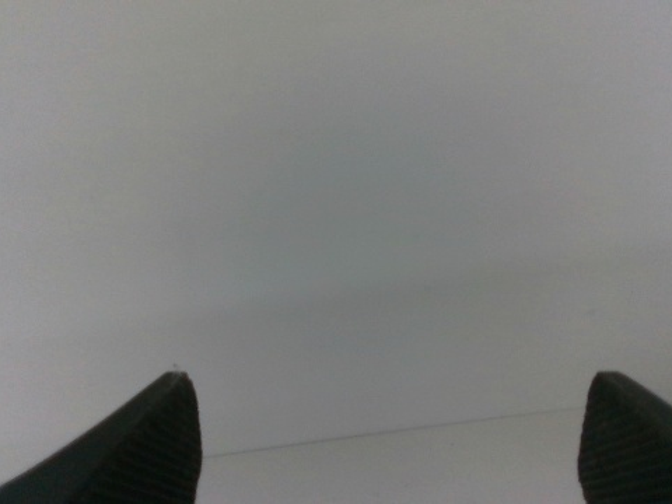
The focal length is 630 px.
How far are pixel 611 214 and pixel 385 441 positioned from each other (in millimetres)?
322

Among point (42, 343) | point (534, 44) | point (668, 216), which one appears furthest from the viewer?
point (42, 343)

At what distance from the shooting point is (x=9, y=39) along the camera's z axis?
55.3cm

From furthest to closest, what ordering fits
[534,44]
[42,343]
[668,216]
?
[42,343] > [668,216] > [534,44]

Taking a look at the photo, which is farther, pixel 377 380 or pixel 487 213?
pixel 377 380

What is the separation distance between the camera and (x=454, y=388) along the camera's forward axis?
0.665 m

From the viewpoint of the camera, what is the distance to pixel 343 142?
1.896 ft

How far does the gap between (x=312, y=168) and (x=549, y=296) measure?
0.876 feet

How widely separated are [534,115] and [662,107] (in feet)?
0.380

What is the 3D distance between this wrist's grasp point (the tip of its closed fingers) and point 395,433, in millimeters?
583

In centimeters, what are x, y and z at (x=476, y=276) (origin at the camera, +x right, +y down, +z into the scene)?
(13.9, 2.4, 62.1)

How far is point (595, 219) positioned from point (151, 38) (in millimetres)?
436

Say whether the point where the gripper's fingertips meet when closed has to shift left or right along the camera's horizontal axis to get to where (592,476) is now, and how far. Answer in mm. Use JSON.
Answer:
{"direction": "right", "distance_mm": 37}

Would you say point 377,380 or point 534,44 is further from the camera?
point 377,380

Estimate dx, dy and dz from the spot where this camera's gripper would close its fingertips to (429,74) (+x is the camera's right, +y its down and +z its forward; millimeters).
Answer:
(72, -188, 440)

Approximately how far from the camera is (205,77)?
1.839 ft

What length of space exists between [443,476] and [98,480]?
574mm

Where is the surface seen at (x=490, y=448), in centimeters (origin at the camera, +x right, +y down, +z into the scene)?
(15.5, 19.7, 63.3)

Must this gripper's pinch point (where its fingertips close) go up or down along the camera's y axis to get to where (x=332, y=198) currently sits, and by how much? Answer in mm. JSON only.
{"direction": "up", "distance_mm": 82}

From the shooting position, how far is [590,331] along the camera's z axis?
639 millimetres

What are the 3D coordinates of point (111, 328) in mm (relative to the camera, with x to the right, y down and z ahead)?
(-225, 76, 646)

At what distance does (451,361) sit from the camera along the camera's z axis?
2.146ft

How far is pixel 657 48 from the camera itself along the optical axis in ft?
1.800

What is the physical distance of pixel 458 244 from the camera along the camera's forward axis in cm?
61.0

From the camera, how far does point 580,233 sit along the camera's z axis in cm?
60.4

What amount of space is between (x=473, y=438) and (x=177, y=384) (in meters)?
0.592

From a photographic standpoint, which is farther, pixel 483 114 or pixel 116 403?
pixel 116 403
